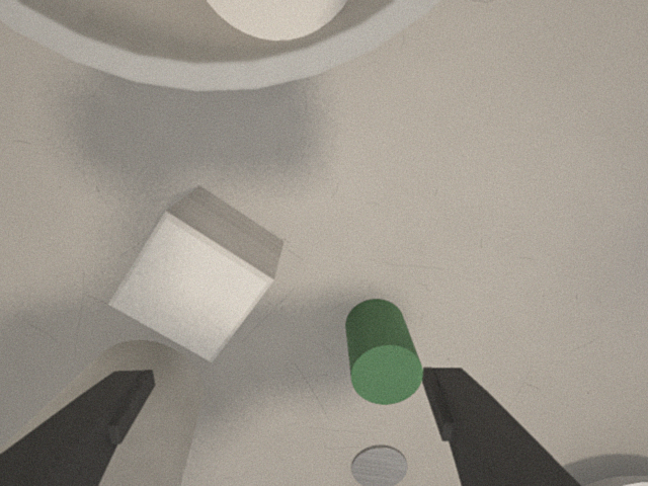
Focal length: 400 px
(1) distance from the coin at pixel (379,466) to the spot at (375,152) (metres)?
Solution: about 0.143 m
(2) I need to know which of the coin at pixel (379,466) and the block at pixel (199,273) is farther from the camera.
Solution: the coin
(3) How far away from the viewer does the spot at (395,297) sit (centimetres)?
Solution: about 15.7 cm
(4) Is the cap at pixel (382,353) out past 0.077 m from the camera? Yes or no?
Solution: yes
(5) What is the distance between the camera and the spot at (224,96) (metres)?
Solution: about 0.131 m
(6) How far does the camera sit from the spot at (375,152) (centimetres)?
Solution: about 13.8 cm
